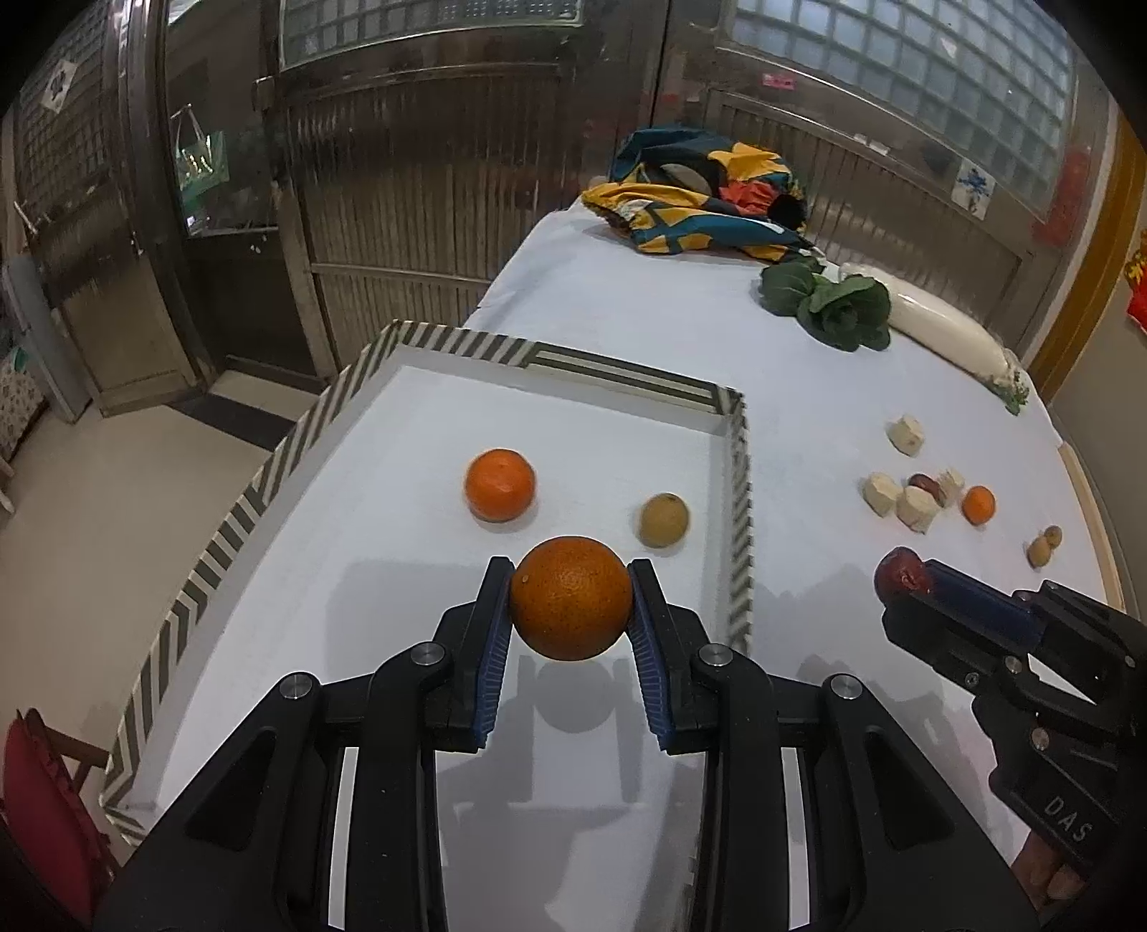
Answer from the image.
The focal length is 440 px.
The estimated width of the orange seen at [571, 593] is 30 millimeters.
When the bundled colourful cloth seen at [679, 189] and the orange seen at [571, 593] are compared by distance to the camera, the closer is the orange.
